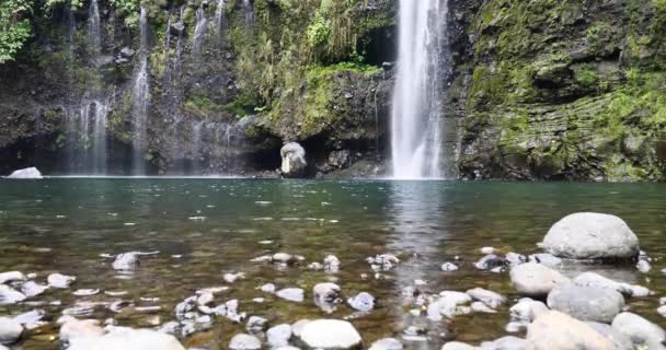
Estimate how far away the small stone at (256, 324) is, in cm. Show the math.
Opposite edges: (245, 324), (267, 324)
True size ≈ 15.1 cm
Apparent size = 267 − 245 = 22 px
Focal length ≈ 530 px
Depth = focal length × true size ÷ apparent size = 530 × 15.1 ÷ 22 = 363.8 cm
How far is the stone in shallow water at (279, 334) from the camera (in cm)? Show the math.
Opposite edges: (265, 334), (292, 334)
True size ≈ 17.4 cm
Apparent size = 292 − 265 = 27 px
Depth = focal length × true size ÷ apparent size = 530 × 17.4 ÷ 27 = 341.6 cm
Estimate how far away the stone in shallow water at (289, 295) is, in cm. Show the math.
Opposite edges: (275, 293), (304, 296)
True size ≈ 25.0 cm
Apparent size = √((304 − 275)² + (296 − 293)²) = 29 px
Depth = focal length × true size ÷ apparent size = 530 × 25.0 ÷ 29 = 456.9 cm
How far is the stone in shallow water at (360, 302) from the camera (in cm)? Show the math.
Opposite edges: (346, 301), (375, 301)
True size ≈ 22.5 cm
Apparent size = 375 − 346 = 29 px
Depth = focal length × true size ÷ apparent size = 530 × 22.5 ÷ 29 = 411.2 cm
